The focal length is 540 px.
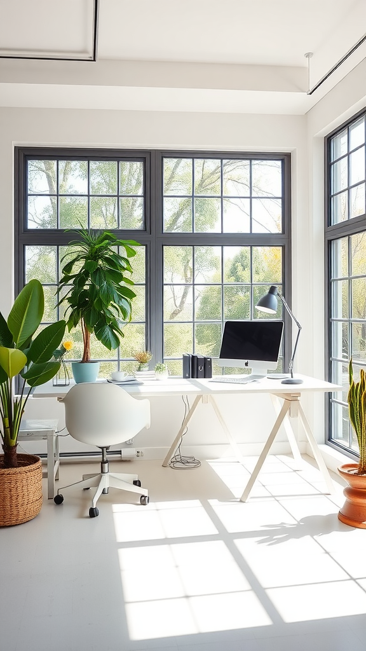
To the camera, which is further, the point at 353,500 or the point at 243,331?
the point at 243,331

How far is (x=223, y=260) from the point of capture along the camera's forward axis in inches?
190

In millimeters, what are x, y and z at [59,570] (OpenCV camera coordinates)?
(-594, 1177, 2607)

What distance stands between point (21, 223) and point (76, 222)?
45cm

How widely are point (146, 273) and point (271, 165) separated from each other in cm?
151

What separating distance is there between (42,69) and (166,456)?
3121mm

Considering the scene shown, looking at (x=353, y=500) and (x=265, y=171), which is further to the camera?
(x=265, y=171)

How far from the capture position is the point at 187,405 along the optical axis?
469 cm

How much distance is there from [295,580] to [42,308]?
2.09 meters

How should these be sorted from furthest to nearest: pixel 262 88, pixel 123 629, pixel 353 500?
pixel 262 88 > pixel 353 500 > pixel 123 629

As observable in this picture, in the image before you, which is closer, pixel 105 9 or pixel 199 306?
pixel 105 9

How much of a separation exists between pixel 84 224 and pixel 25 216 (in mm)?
496

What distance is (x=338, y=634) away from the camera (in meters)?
2.05

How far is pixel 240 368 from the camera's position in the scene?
4863mm

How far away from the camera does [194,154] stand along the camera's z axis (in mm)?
4785

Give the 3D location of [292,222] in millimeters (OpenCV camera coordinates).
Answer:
(975, -913, 4828)

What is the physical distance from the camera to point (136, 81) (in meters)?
4.09

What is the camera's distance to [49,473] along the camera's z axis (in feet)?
12.0

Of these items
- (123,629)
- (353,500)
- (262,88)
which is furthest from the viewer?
(262,88)

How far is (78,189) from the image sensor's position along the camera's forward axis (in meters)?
4.66

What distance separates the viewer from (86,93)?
13.8ft

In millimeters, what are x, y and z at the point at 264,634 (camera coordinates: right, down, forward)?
(311, 1174, 2064)

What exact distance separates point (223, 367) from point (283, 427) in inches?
29.5
